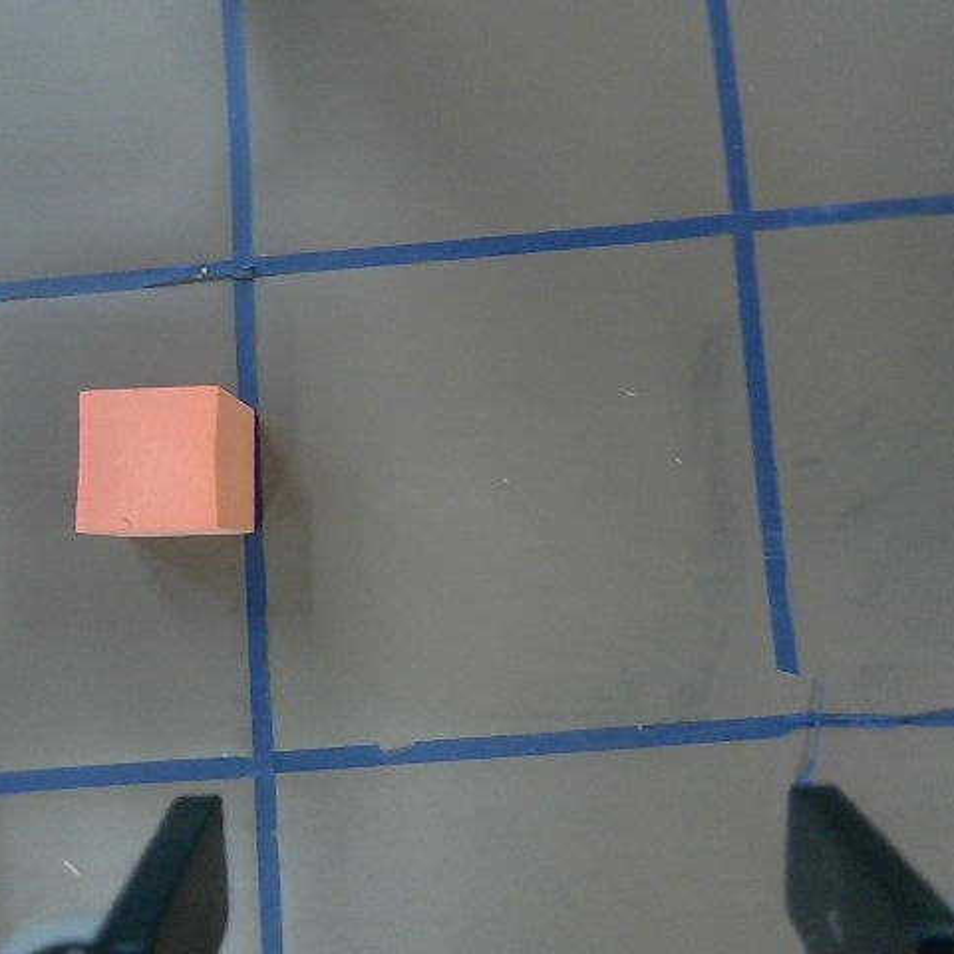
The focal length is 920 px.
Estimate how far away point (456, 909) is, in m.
0.42
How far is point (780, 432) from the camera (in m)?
0.43
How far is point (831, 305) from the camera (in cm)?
43.8
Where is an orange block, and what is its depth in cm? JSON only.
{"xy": [163, 452], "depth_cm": 38.6}
